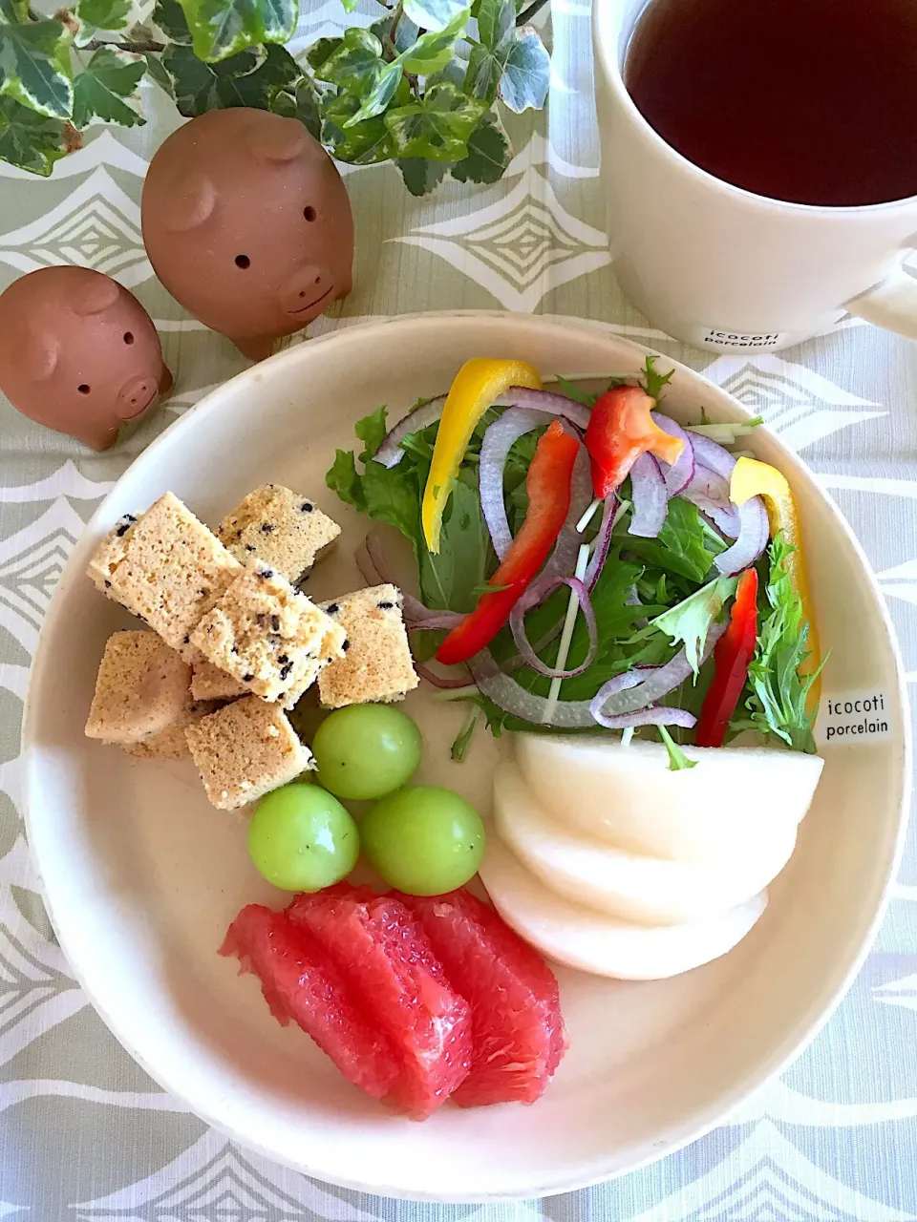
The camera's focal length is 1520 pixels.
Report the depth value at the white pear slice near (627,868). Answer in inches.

14.4 inches

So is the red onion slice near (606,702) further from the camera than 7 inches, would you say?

yes

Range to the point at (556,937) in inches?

14.5 inches

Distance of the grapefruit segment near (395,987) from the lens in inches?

14.1 inches

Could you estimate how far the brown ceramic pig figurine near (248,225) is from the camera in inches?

14.3 inches

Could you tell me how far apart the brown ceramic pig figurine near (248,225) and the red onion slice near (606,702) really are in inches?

5.7 inches

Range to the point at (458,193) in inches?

16.6 inches

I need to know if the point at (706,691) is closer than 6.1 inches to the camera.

no

